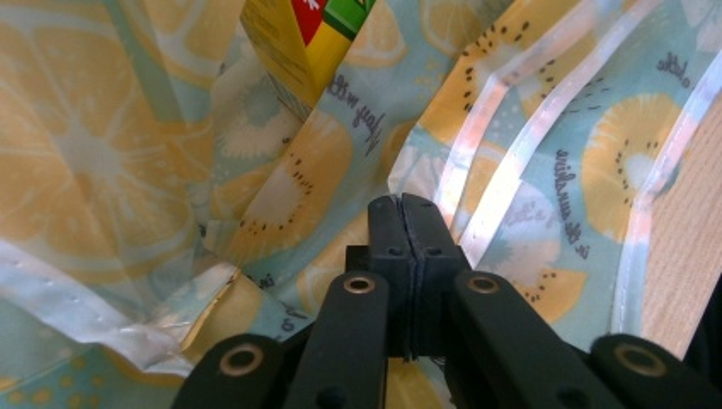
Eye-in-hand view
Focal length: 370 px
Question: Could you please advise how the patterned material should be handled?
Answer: Gently, without pulling or tearing it

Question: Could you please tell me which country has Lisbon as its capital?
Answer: Portugal

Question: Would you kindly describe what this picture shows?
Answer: A black gripper is closed at the edge of a fruit-patterned bag with pale trim, with a mostly yellow box partly visible behind the material.

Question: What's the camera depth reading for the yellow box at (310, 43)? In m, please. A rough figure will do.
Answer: around 0.10 metres

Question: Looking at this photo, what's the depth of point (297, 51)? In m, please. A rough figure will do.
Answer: around 0.10 metres

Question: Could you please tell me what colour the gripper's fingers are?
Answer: Black

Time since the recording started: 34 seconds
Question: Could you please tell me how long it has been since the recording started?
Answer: 34 seconds

